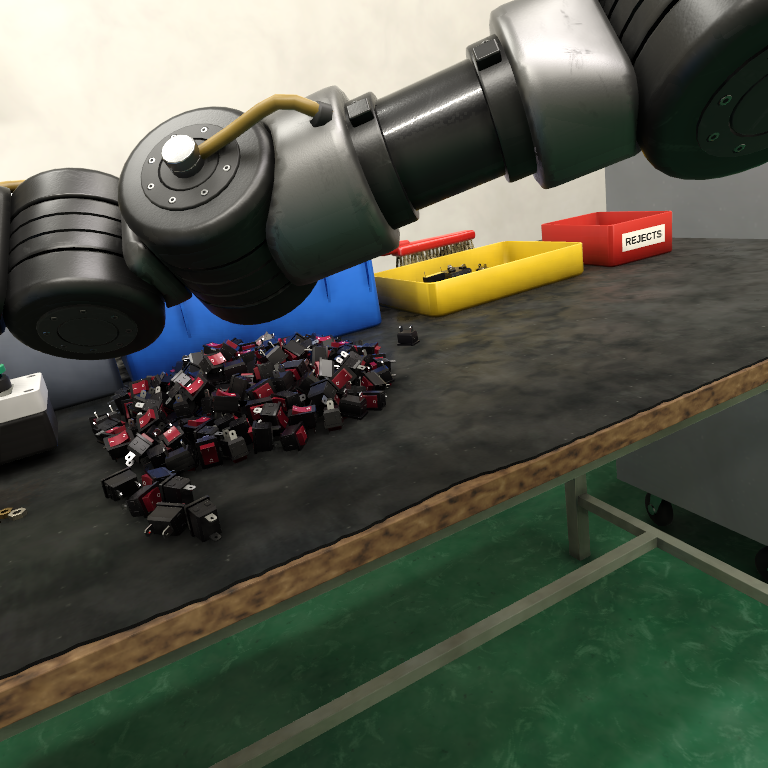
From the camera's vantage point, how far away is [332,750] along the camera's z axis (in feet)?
3.500

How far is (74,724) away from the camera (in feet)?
3.988

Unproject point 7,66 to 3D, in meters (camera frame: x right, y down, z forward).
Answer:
(-0.721, -0.608, 1.168)

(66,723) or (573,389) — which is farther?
(66,723)

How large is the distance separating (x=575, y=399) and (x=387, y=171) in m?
0.258

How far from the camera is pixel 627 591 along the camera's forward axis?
1320 mm

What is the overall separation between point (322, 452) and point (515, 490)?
13.9 centimetres

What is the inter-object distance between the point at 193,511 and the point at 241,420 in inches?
5.20

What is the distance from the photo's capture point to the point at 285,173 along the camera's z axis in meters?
0.256

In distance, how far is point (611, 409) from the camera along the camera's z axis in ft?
1.390

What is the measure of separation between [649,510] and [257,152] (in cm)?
150.4

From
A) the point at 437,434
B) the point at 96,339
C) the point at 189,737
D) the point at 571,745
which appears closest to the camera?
the point at 96,339

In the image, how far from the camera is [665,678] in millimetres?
1097

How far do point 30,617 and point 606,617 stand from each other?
1.204 metres

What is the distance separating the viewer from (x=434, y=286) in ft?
2.421

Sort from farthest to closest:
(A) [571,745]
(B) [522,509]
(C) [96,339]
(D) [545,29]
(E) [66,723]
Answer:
(B) [522,509]
(E) [66,723]
(A) [571,745]
(C) [96,339]
(D) [545,29]

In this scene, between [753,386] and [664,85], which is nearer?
[664,85]

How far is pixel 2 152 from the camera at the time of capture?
119.4 cm

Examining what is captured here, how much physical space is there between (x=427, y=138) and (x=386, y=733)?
1097 millimetres

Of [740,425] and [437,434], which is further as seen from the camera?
[740,425]

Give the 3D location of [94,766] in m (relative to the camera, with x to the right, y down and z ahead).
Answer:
(-0.529, 0.699, 1.114)

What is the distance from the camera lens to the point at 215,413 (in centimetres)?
48.1

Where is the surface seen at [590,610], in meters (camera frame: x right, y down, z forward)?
(0.435, 0.477, 1.284)
